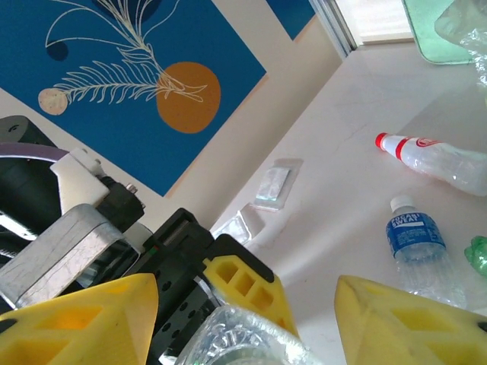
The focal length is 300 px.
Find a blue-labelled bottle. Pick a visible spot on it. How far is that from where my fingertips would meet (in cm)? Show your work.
Where the fingertips would meet: pixel (246, 289), depth ≈ 9.4 cm
Blue-labelled bottle: pixel (415, 244), depth ≈ 37.3 cm
Ahead = object depth − fingertip depth = 37.3 − 9.4 = 27.9 cm
Right of the fingertips ≈ 21.7 cm
Down from the fingertips ≈ 4.4 cm
Distance = √(ahead² + right² + down²) = √(27.9² + 21.7² + 4.4²) = 35.6 cm
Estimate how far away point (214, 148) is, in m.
0.762
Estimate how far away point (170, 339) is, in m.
0.194
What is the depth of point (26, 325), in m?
0.062
